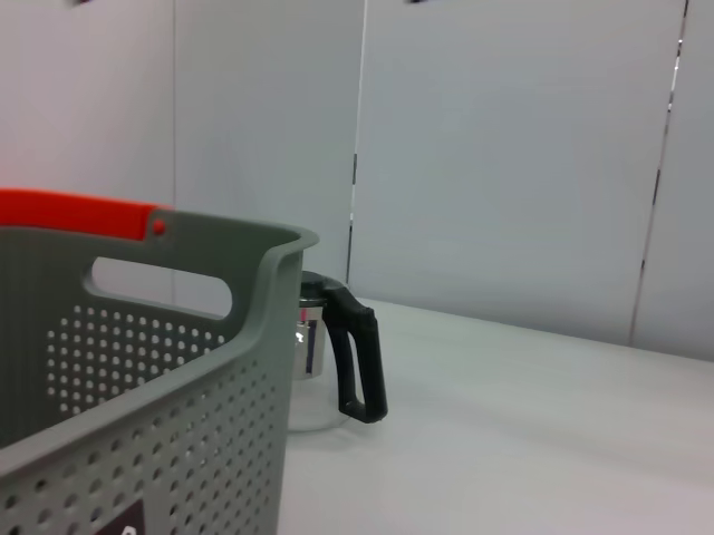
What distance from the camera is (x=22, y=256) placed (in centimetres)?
45.0

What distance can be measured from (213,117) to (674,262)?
1.859 ft

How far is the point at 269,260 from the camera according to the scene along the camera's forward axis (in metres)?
0.304

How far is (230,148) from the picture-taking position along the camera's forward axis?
2.261 feet

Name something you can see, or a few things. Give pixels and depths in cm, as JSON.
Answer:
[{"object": "bin wall", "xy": [169, 380], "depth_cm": 24.9}]

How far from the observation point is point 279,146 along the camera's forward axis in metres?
0.770

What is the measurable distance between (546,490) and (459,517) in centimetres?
8.2

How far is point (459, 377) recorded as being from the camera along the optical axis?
705 millimetres

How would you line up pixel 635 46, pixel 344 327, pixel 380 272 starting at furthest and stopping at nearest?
1. pixel 380 272
2. pixel 635 46
3. pixel 344 327

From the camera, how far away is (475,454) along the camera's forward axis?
0.547 m

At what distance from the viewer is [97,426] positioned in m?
0.213

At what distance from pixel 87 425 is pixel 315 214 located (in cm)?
67.1

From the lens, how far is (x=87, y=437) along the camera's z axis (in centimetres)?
21.2

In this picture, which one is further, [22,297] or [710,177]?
[710,177]

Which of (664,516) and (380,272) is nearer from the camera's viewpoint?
(664,516)

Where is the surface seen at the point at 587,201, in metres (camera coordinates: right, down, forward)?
(0.295, -0.088, 0.848)

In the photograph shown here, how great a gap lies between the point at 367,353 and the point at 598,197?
0.453m

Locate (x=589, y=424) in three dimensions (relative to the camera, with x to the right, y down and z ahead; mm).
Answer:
(217, 138, 620)
